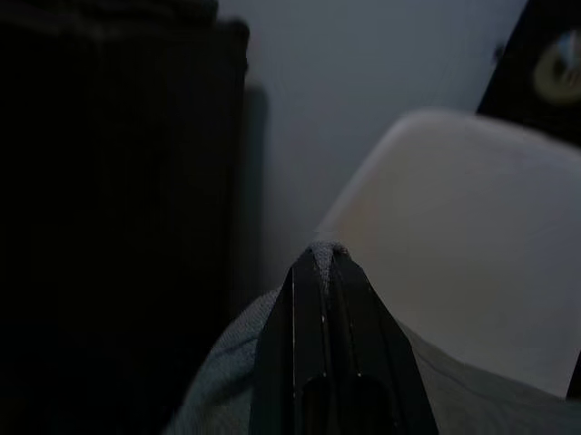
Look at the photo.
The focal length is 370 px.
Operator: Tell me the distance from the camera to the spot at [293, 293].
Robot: About 3.5 inches
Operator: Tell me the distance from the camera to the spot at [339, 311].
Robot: About 3.1 inches
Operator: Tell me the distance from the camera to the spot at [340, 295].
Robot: About 3.3 inches
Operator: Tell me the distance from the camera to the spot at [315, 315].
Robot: About 3.2 inches
